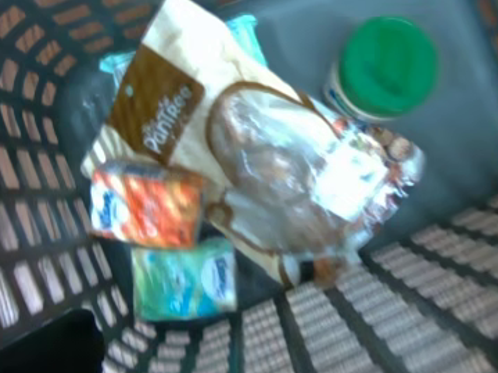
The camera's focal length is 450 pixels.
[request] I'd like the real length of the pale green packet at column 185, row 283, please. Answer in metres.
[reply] Roughly 0.071 metres.
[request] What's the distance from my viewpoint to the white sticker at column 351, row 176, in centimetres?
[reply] Roughly 34.1 centimetres.
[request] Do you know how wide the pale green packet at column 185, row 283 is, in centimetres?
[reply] Roughly 5.0 centimetres.
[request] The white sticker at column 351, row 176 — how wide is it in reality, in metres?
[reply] Roughly 0.041 metres.
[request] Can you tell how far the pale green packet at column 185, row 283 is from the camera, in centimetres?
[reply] Roughly 33.3 centimetres.
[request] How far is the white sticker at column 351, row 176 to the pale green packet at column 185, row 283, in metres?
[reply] Roughly 0.147 metres.
